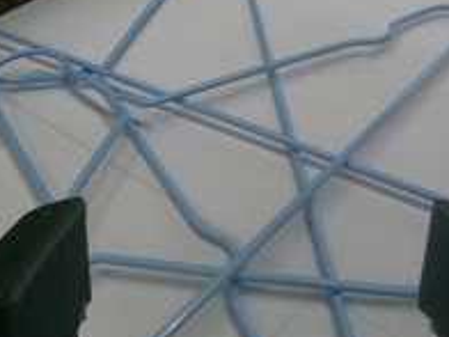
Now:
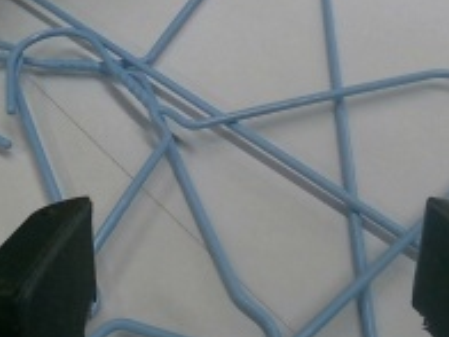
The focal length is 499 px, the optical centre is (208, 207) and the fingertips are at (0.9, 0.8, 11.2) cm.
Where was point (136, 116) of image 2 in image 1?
[99, 109]
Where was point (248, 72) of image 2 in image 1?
[192, 63]
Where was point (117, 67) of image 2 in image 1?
[80, 73]
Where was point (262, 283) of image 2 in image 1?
[219, 214]
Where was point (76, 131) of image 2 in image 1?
[47, 127]
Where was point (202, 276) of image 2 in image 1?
[167, 217]
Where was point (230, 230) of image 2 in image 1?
[188, 180]
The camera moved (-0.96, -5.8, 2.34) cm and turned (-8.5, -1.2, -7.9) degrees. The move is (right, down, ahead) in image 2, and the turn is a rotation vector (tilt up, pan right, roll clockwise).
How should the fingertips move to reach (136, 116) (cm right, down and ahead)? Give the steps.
Same point in image 1: (99, 109)
Lens distortion: small
Without the rotation = (99, 109) rotated by (8.5, 1.2, 7.9) degrees = (126, 16)
Parallax in y = 16 − 116 = -100 px
Pixels from centre = 16 − 207 = -191 px
Depth = (focal length × move down − pixels from centre × move ahead) / parallax = (499 × (-5.8) − (-191) × 2.34) / (-100) = (-2894.2 − (-446.94)) / (-100) = -2447.26 / (-100) = 24.5 cm
Right of the camera = (x − centre x) × depth / focal length = (136 − 208) × 24.5 / 499 = -3.5 cm
Down from the camera = (y − centre y) × depth / focal length = (116 − 207) × 24.5 / 499 = -4.5 cm
Offset = (right, down, depth) − fingertips = (-3.5, -4.5, 24.5) − (0.9, 0.8, 11.2) = (-4.4, -5.3, 13.3) cm
Would closing now pinch that exact spot? no
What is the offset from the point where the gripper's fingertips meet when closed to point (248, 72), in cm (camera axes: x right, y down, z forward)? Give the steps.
Same point in image 1: (192, 63)
Lens distortion: small
Without the rotation = (192, 63) rotated by (8.5, 1.2, 7.9) degrees = (228, -21)
Parallax in y = -21 − 72 = -93 px
Pixels from centre = -21 − 207 = -228 px
Depth = (focal length × move down − pixels from centre × move ahead) / parallax = (499 × (-5.8) − (-228) × 2.34) / (-93) = (-2894.2 − (-533.52)) / (-93) = -2360.68 / (-93) = 25.4 cm
Right of the camera = (x − centre x) × depth / focal length = (248 − 208) × 25.4 / 499 = 2.0 cm
Down from the camera = (y − centre y) × depth / focal length = (72 − 207) × 25.4 / 499 = -6.9 cm
Offset = (right, down, depth) − fingertips = (2.0, -6.9, 25.4) − (0.9, 0.8, 11.2) = (1.1, -7.7, 14.2) cm
Would closing now pinch that exact spot? no
